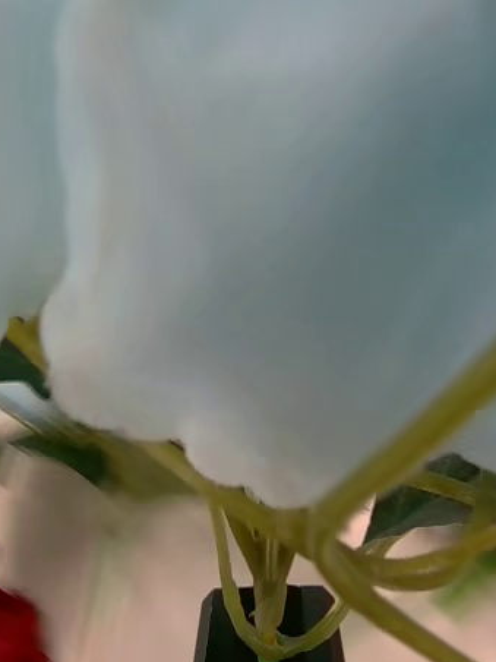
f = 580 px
is the camera less than 7 inches away from pixel (29,574)

nope

What's nearer the camera in this picture, pixel (483,623) or pixel (50,612)?

Measured from the camera, the closer of pixel (483,623) and pixel (50,612) is pixel (483,623).

Depth of pixel (164,548) from the viewer?

From the viewpoint of this photo, pixel (164,548) is 10.7 inches away.

What's the camera's distance to pixel (110,640)?

The range from the camera to pixel (110,640) is 10.4 inches.

